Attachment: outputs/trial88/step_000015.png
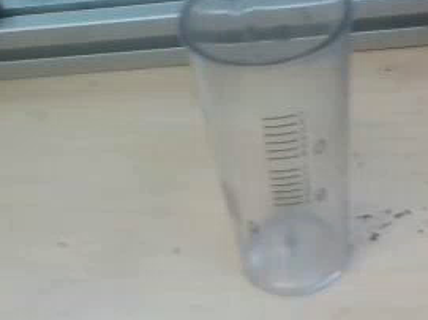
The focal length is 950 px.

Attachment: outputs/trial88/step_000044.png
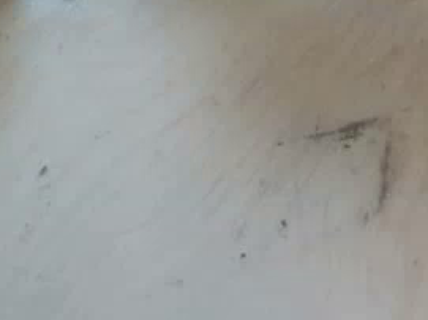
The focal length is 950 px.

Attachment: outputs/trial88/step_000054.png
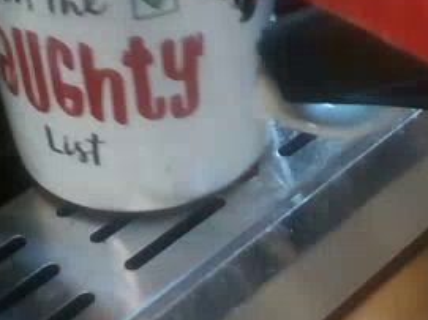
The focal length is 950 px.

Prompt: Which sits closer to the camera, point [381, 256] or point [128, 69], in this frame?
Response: I'd say point [128, 69].

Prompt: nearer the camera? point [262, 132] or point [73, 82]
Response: I'd say point [73, 82].

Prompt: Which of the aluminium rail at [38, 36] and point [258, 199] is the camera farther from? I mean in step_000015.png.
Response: The aluminium rail at [38, 36] is farther.

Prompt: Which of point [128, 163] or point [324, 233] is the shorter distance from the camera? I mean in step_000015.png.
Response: That would be point [324, 233].

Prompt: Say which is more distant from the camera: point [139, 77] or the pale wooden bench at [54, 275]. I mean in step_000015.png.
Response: Point [139, 77] is the more distant one.

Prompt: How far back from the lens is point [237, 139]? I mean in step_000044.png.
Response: Close to 34.4 cm.

